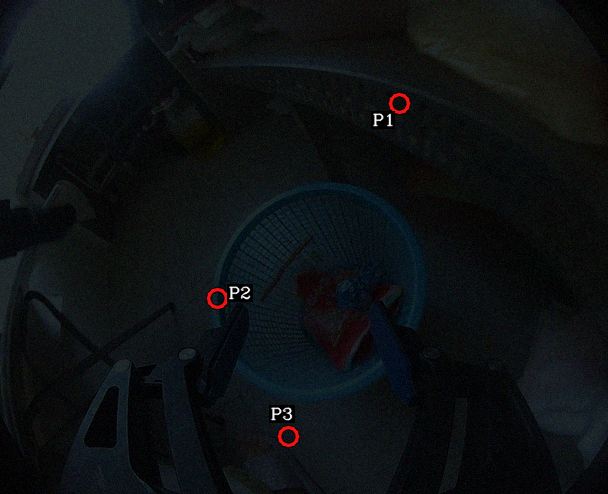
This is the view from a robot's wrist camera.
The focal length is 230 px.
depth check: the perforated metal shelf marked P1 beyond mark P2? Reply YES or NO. NO.
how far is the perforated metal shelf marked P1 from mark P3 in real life roughly 53.2 centimetres
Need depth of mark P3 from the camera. About 36.1 centimetres.
